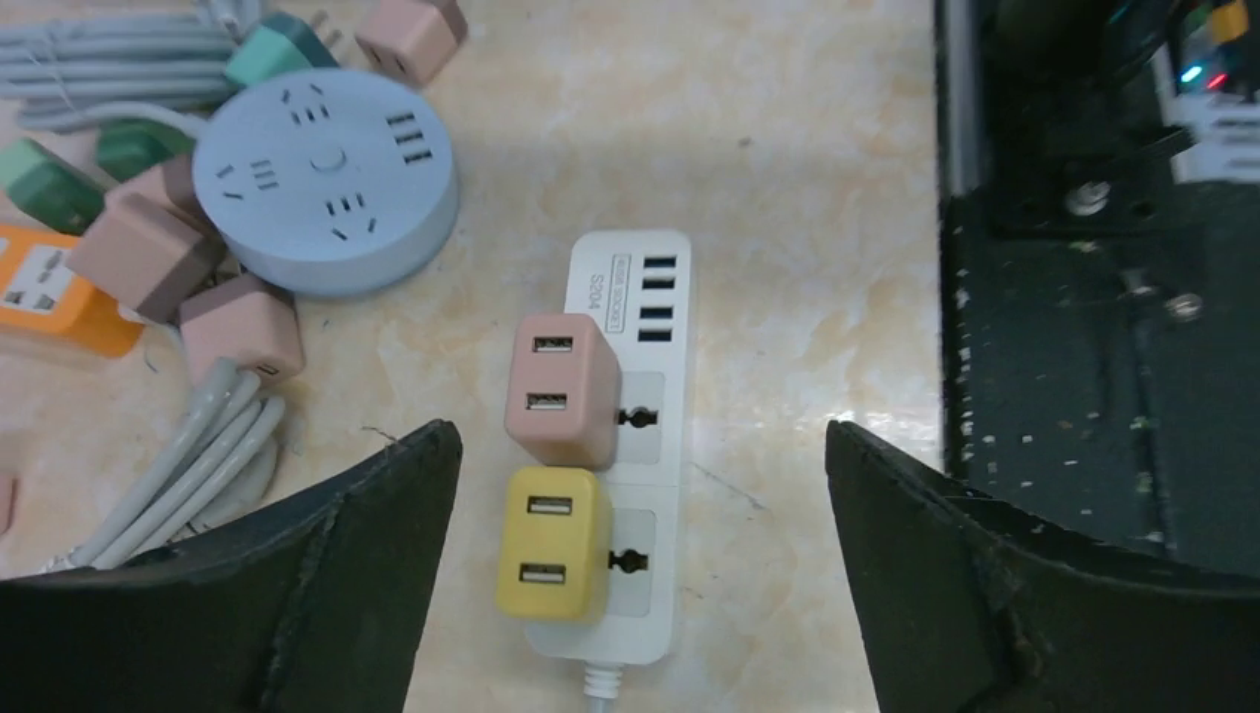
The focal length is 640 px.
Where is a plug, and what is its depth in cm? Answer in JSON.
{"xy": [557, 519], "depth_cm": 17.3}
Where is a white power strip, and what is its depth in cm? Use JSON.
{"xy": [627, 263], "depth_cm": 25.2}
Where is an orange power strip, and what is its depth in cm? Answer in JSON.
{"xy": [54, 305], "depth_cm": 29.1}
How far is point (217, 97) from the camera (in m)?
0.328
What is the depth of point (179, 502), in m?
0.238
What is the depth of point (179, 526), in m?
0.243
